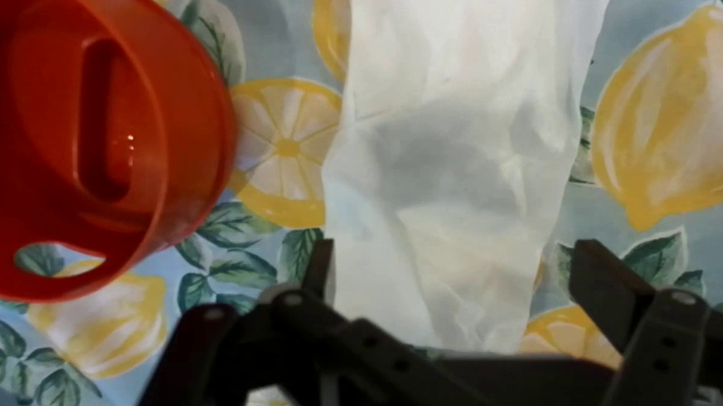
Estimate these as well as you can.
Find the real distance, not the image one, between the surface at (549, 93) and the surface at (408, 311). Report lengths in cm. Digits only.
11.7

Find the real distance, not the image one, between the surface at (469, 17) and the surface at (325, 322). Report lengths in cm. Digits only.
13.9

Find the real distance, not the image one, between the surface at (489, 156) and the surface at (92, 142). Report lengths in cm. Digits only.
18.5

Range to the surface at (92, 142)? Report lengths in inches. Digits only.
8.4

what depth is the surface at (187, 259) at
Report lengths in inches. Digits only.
9.3

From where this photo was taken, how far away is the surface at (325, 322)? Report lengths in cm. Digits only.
10.2

